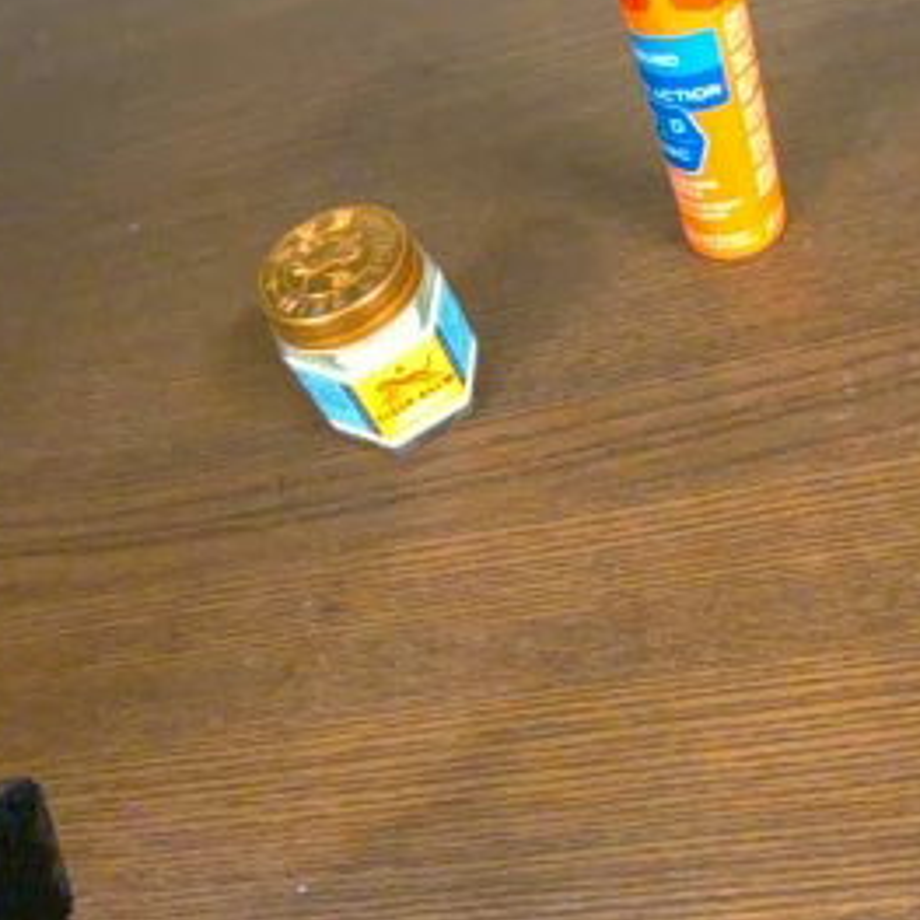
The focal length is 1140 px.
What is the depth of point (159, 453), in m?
0.318
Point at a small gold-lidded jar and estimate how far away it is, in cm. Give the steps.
Position in the image: (358, 299)
Opposite edges: (306, 221), (432, 431)
Span in pixels = sqrt((432 - 306)^2 + (431 - 221)^2) = 245 px
Real span ≈ 5.9 cm
Depth = focal length * real span / span in pixels = 1140 * 5.9 / 245 = 27.5 cm
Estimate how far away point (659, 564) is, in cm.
25.3
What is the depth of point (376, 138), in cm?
38.8
